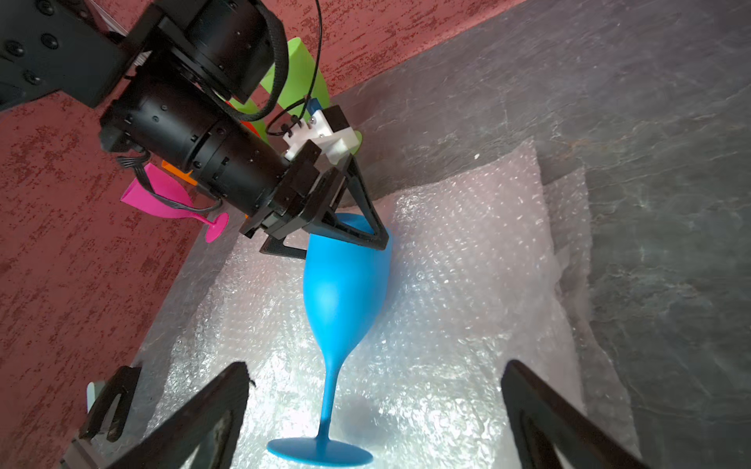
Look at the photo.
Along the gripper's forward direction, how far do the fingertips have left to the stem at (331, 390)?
About 65 mm, forward only.
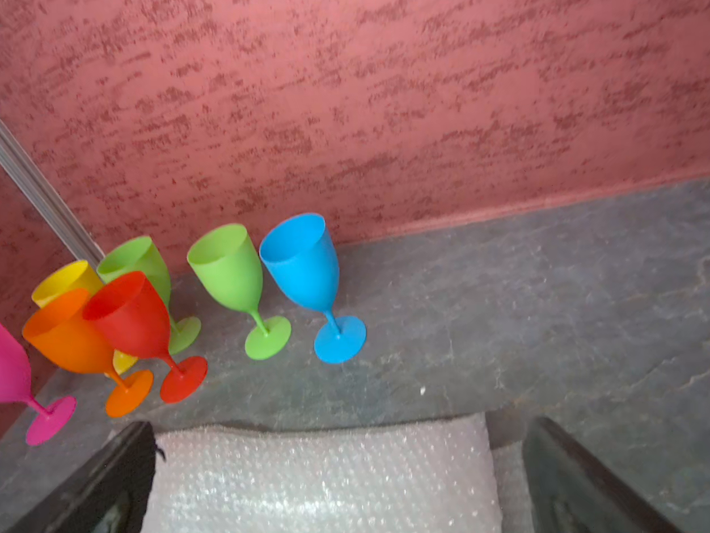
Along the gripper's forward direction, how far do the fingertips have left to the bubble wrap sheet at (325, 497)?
About 144 mm, forward only.
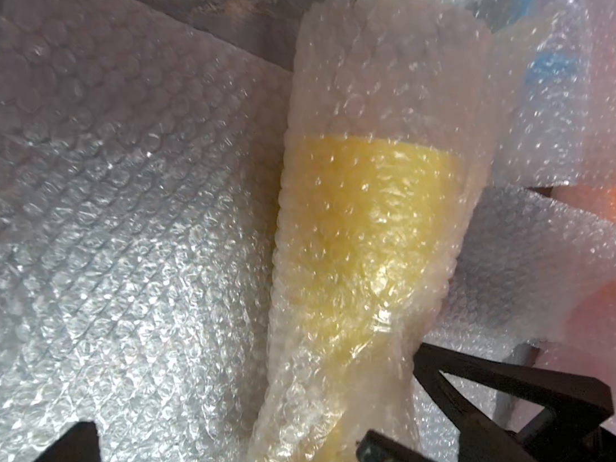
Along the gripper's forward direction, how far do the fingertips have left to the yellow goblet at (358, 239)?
About 80 mm, forward only.
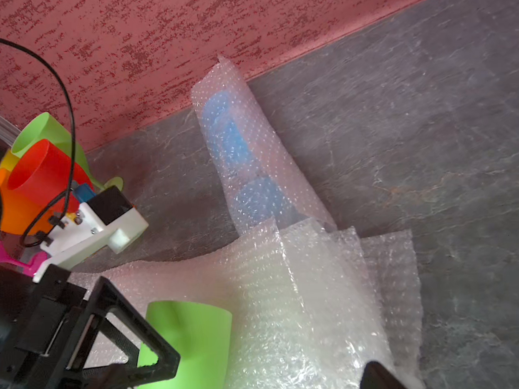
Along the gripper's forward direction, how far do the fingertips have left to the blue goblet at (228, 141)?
About 284 mm, forward only.
